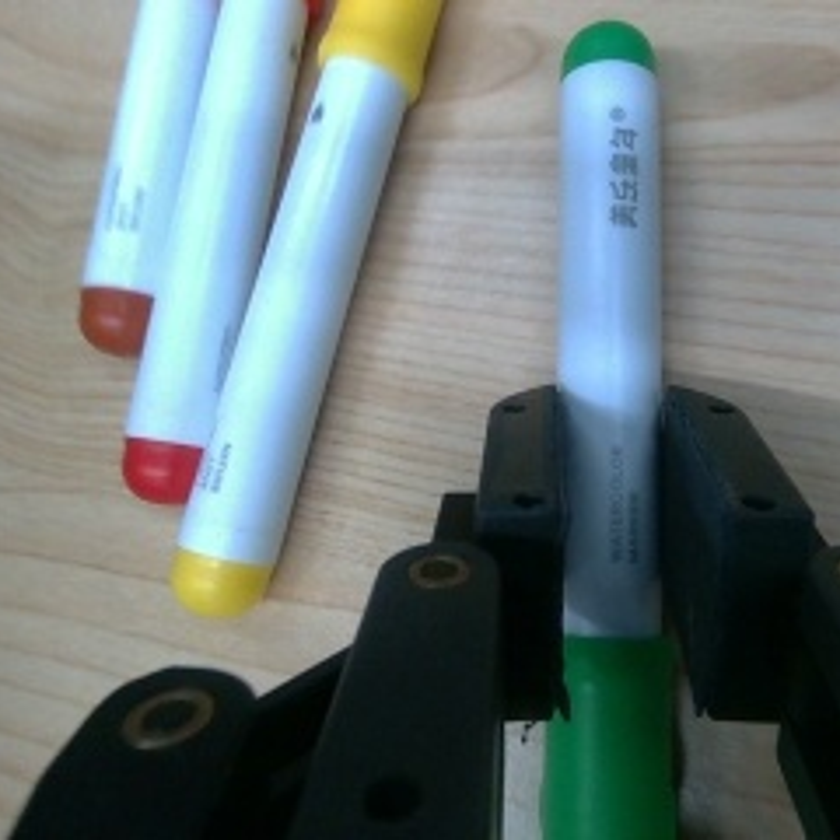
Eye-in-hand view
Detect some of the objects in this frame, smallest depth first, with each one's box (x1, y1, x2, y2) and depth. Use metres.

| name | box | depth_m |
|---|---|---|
| yellow marker | [172, 0, 441, 616] | 0.122 |
| red marker | [122, 0, 308, 504] | 0.124 |
| red marker | [77, 0, 217, 357] | 0.132 |

